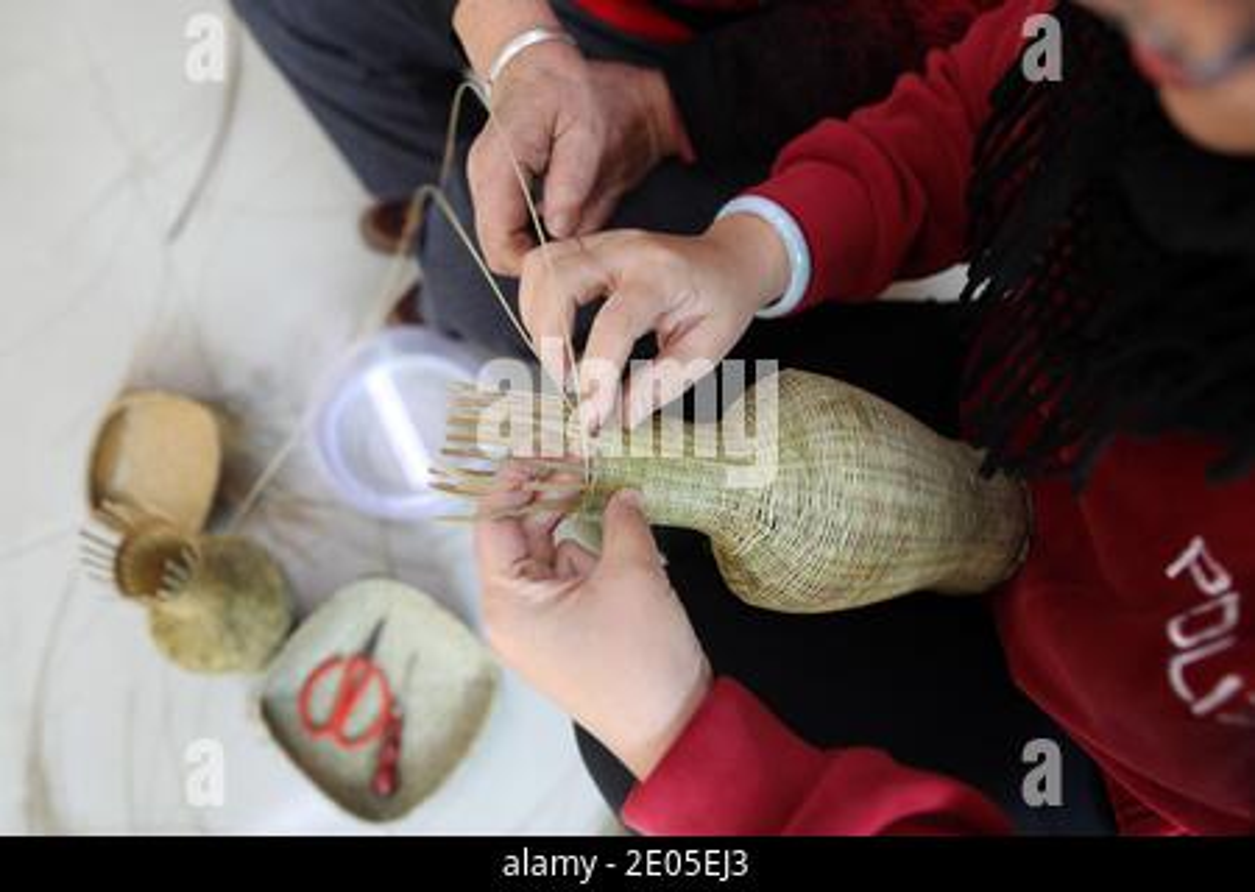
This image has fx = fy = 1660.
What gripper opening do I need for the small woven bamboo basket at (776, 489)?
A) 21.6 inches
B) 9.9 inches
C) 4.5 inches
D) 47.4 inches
C)
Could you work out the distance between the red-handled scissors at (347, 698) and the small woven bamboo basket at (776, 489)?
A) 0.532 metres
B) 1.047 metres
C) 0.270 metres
A)
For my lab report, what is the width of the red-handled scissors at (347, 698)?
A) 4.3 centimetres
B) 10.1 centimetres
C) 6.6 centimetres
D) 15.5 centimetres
C)
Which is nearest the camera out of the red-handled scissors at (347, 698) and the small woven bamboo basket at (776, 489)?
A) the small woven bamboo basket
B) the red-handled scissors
A)
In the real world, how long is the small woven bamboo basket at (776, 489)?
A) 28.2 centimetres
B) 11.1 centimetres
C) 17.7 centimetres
A)
